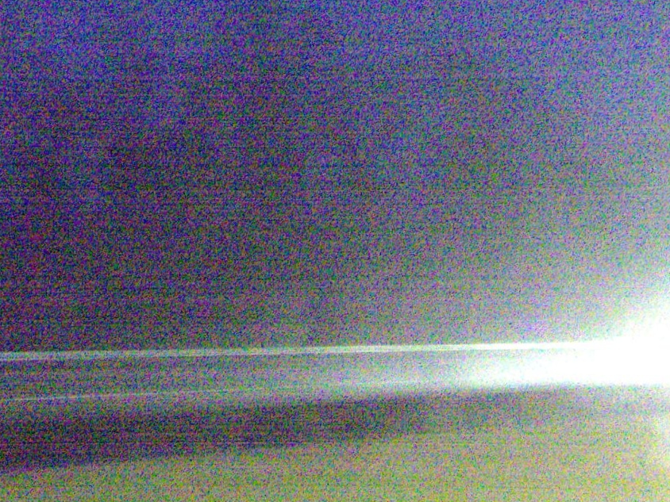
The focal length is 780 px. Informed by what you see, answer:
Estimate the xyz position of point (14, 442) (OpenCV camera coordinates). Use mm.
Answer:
(-1518, 873, 3531)

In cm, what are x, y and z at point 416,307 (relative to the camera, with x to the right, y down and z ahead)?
(500, 342, 4968)

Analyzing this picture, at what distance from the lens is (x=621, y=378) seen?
687cm

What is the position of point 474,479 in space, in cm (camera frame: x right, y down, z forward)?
(64, 102, 364)

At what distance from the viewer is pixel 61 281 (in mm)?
35493

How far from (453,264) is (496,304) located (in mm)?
7164

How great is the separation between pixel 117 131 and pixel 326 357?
25664mm

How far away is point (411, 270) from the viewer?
49837mm

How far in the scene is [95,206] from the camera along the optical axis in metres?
51.9

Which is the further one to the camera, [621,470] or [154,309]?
[154,309]

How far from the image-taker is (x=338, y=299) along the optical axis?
47.4 meters

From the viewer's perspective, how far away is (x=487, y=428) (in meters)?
3.80

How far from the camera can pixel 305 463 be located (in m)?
3.15

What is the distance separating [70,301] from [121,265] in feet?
13.6

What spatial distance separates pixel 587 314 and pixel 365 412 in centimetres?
5948

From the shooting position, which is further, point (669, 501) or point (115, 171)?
point (115, 171)

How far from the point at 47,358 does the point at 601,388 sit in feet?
87.2

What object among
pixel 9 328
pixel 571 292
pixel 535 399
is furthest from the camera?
pixel 571 292

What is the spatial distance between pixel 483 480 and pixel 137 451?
5.24 feet

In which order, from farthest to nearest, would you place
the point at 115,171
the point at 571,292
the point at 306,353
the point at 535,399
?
the point at 571,292, the point at 115,171, the point at 306,353, the point at 535,399

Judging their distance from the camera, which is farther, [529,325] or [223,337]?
[529,325]

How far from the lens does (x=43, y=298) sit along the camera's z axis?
113 ft

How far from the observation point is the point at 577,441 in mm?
4110
